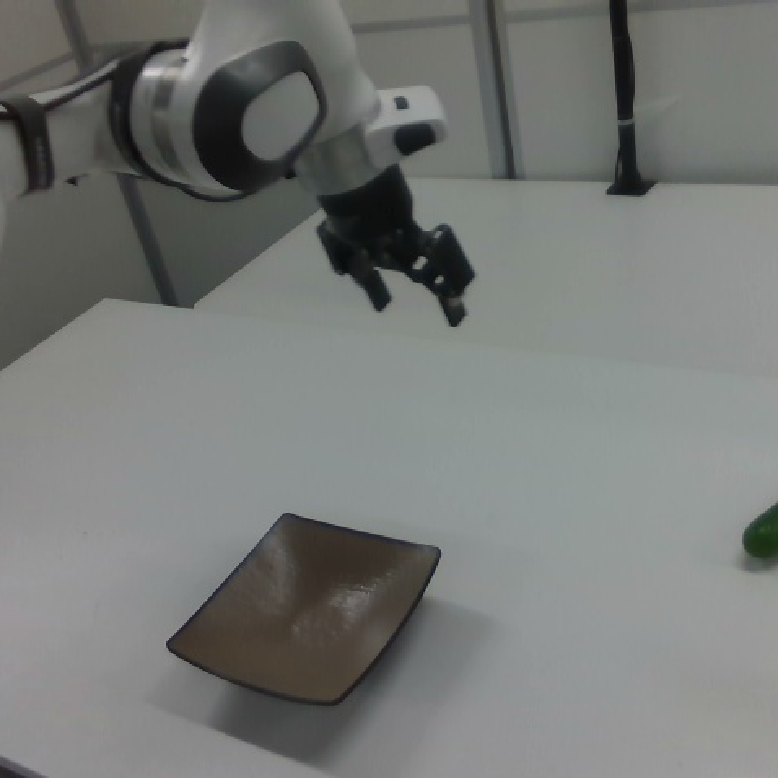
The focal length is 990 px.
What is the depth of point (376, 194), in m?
0.800
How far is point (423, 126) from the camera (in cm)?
77.1
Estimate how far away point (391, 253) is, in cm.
85.0
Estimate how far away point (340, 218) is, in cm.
81.6
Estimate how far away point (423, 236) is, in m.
0.830
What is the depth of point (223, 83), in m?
0.661
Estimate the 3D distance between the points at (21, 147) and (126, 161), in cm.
8.2
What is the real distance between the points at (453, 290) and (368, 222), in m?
0.094
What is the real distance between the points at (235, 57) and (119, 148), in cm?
12.2
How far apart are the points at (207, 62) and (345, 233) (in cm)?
20.0
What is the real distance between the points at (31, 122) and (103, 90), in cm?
6.5
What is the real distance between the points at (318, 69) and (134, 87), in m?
0.131
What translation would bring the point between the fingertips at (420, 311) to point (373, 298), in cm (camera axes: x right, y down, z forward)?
-4.5, -1.3, 1.1
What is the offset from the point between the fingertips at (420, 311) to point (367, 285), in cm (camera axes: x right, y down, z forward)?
-5.0, -2.4, 0.0
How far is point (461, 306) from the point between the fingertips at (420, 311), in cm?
5.9
